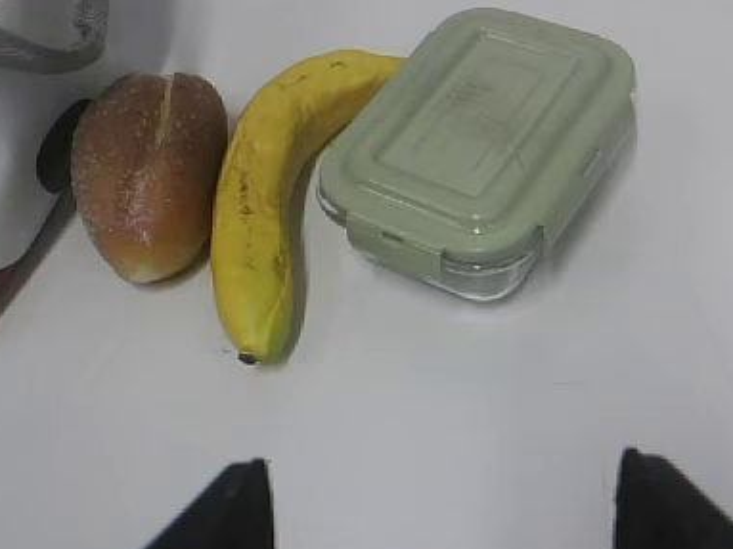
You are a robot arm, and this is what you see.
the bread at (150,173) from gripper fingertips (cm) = 33
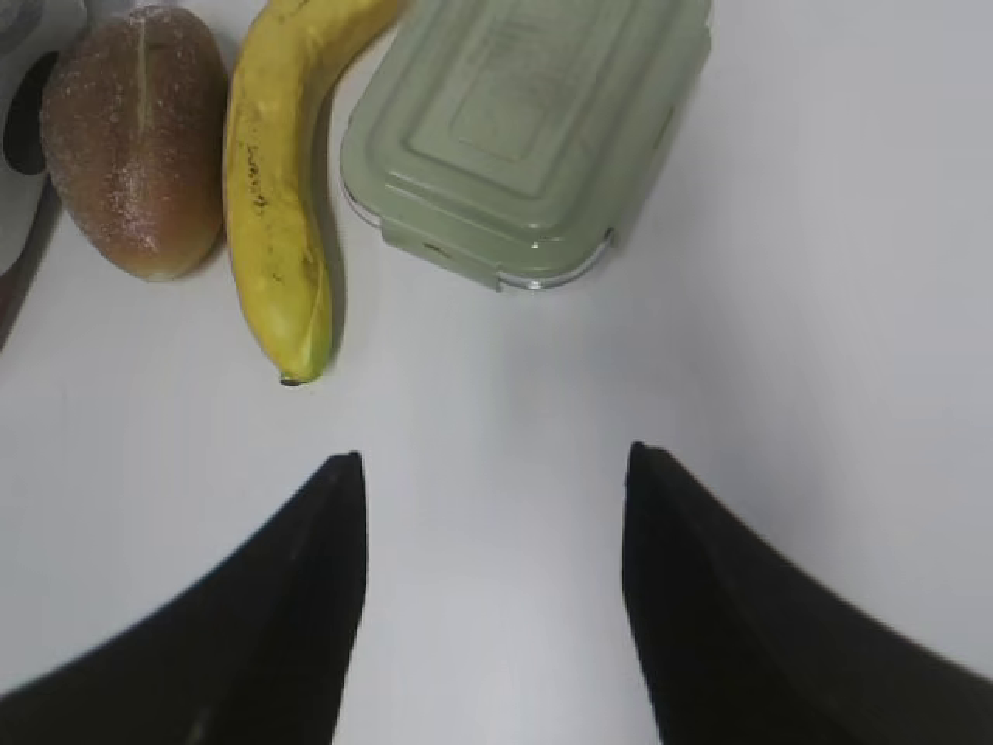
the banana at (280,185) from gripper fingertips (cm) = 21
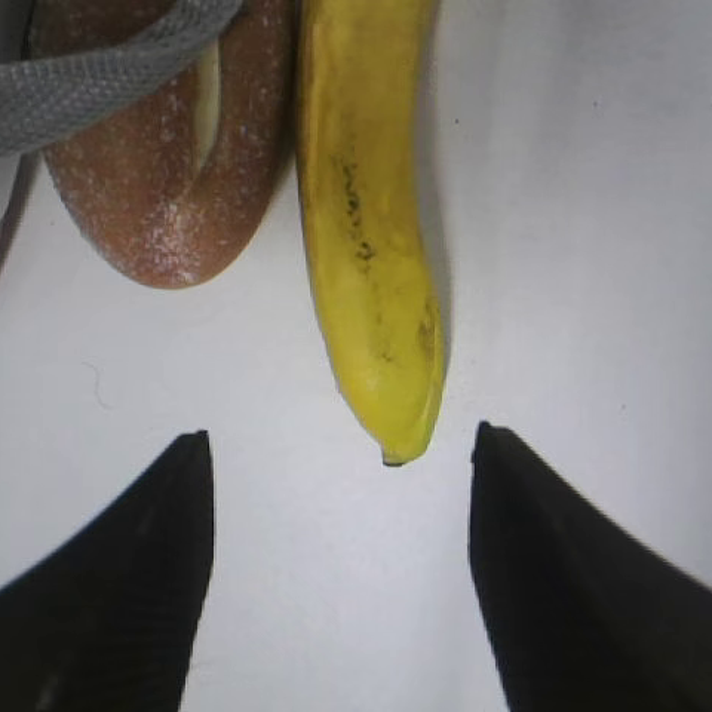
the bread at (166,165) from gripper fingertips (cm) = 10
